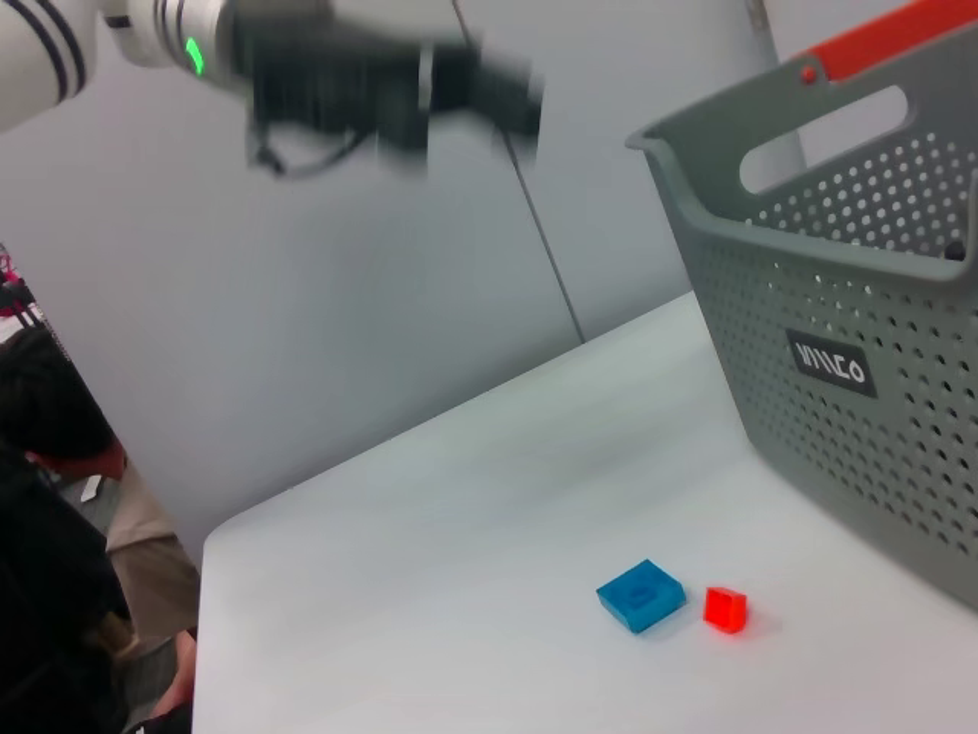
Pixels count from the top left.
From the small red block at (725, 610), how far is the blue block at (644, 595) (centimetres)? 4.4 cm.
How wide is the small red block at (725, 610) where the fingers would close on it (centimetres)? 2.0 cm.
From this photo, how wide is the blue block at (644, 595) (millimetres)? 33 mm.
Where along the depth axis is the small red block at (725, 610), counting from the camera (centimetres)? 41.9 cm.
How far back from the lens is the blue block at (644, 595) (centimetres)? 45.1 cm.
